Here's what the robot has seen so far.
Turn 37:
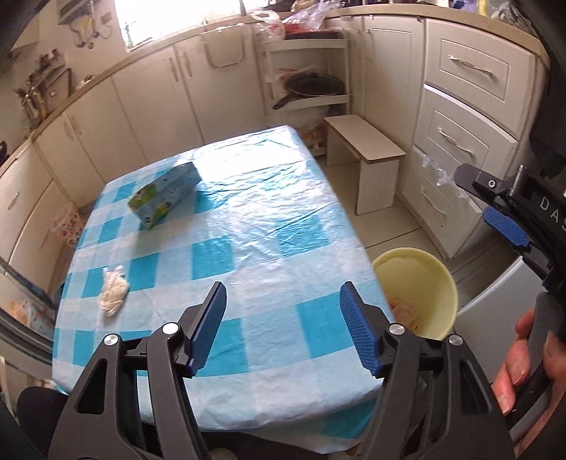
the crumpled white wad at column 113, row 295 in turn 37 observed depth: 8.4 inches.
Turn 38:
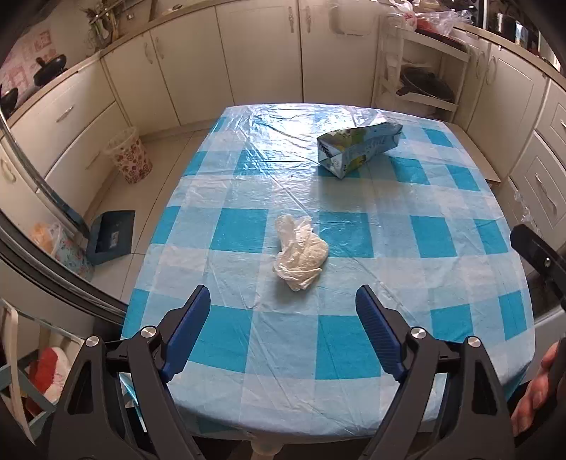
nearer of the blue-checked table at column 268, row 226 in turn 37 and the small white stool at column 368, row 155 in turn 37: The blue-checked table.
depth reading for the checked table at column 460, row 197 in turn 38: 9.1 inches.
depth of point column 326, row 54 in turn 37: 32.6 inches.
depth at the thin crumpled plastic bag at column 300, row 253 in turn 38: 7.6 inches.
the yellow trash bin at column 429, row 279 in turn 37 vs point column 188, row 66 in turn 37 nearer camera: The yellow trash bin at column 429, row 279 in turn 37.
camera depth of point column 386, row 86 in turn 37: 23.3 inches.
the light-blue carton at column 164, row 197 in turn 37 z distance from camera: 12.1 inches.
